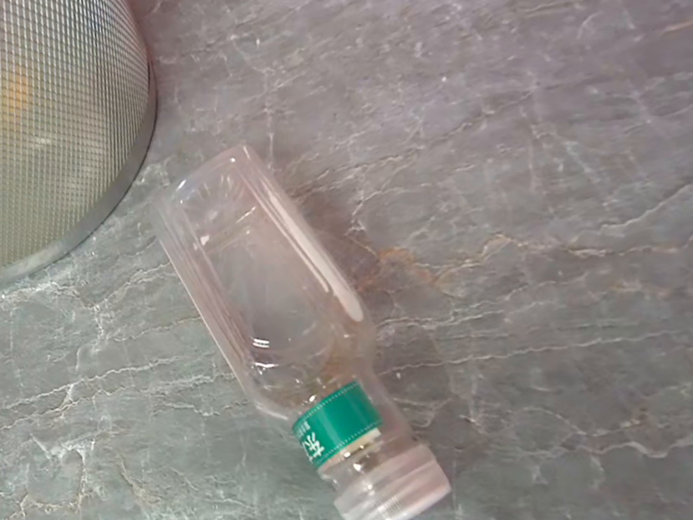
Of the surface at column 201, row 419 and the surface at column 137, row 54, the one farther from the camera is the surface at column 137, row 54.
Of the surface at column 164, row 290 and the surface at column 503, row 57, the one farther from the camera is the surface at column 503, row 57.
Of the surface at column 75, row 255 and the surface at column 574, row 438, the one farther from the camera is the surface at column 75, row 255.
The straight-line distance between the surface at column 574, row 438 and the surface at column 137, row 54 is 28.0 centimeters.
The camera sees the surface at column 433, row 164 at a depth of 32.2 centimeters.
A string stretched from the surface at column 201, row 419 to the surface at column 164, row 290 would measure 7.1 centimeters.
